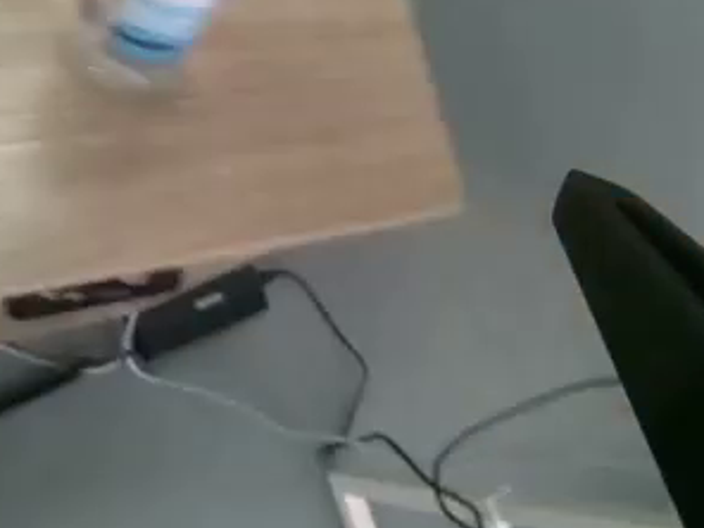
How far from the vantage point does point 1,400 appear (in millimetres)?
1005

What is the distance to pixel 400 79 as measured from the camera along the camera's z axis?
474mm

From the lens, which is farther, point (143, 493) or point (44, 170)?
point (143, 493)

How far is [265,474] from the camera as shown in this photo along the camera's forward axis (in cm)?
119.7

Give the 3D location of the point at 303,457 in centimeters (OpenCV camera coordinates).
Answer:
(-8.1, 30.3, 123.4)

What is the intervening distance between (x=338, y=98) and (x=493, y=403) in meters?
1.06

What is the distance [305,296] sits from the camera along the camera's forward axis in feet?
4.17

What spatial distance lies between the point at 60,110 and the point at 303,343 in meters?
0.92

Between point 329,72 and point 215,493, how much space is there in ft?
2.82

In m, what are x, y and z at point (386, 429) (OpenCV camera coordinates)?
(0.049, 0.269, 1.315)

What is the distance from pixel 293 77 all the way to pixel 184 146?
0.265 feet

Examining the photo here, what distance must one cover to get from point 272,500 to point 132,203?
0.91 m

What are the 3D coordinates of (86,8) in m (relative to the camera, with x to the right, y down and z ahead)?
(-0.118, -0.115, 0.328)

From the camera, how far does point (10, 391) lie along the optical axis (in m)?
1.01

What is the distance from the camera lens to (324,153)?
0.44 metres

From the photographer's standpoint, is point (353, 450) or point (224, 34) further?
point (353, 450)

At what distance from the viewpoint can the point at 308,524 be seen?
1221 millimetres

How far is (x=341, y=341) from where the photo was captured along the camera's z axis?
1.30 metres

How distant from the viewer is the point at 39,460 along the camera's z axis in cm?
102.4

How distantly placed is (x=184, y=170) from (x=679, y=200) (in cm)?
155.5
